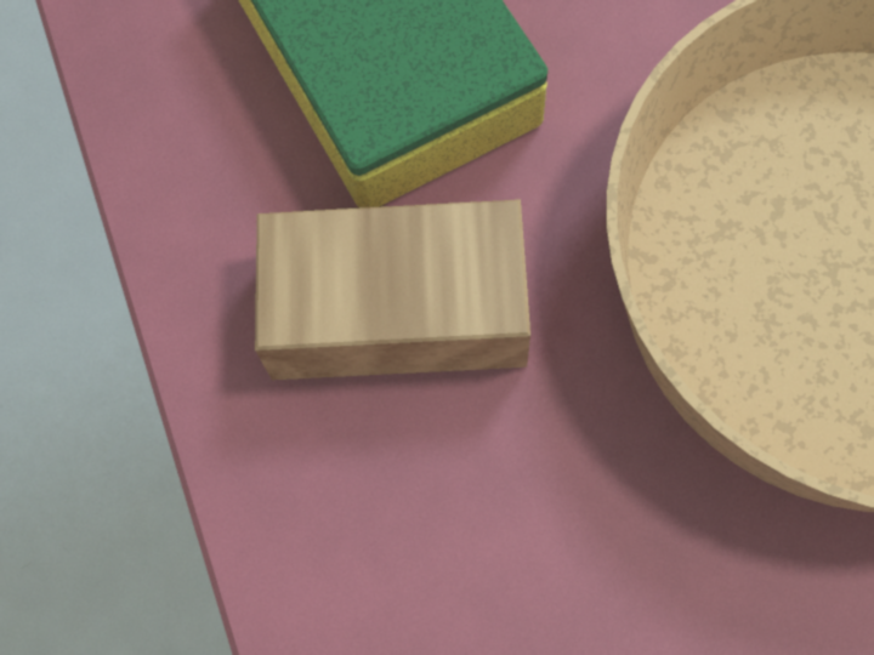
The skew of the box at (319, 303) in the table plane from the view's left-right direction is 2°.
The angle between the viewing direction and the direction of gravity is 20°.
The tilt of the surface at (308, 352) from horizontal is 89°.
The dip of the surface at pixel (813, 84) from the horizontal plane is 0°.
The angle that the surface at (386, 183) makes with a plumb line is 0°.
